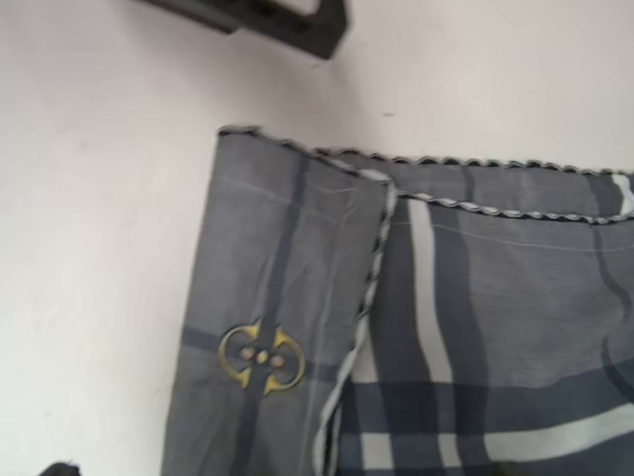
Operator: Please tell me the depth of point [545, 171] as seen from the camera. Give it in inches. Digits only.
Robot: 12.3
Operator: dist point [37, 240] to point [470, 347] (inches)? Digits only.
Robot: 9.2
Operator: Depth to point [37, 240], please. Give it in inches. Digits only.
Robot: 7.5
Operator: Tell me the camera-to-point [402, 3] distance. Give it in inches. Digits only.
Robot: 12.3
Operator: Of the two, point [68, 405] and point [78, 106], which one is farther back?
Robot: point [78, 106]
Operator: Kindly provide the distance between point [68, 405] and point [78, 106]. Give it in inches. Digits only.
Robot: 5.5
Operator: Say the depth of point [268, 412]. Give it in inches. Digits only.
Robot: 8.0
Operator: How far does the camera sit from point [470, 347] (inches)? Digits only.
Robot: 9.7
